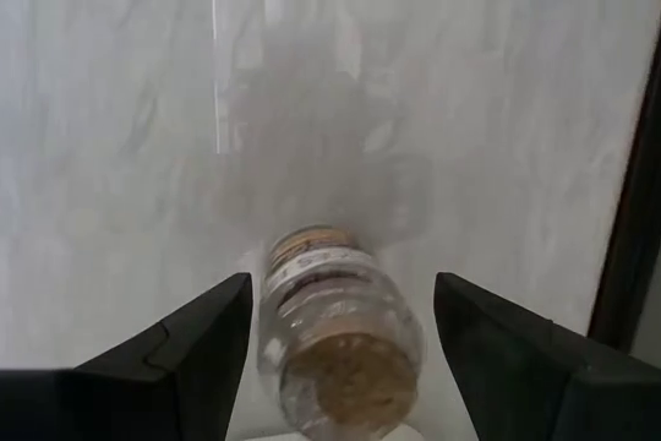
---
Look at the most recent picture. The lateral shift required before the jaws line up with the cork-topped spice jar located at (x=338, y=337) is 0.005m to the left.
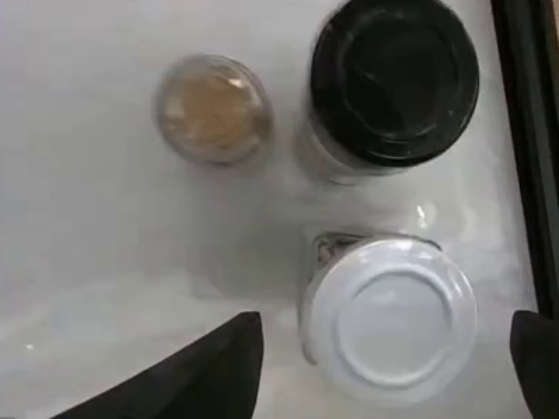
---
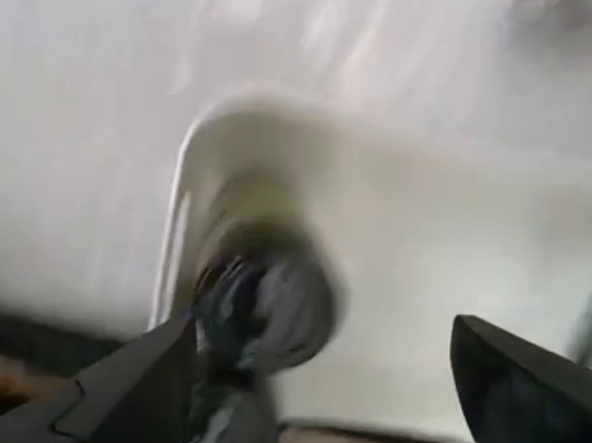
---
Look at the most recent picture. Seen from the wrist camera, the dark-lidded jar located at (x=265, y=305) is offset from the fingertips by 0.017m to the left.
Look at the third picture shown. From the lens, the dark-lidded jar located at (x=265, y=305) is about 0.199m away.
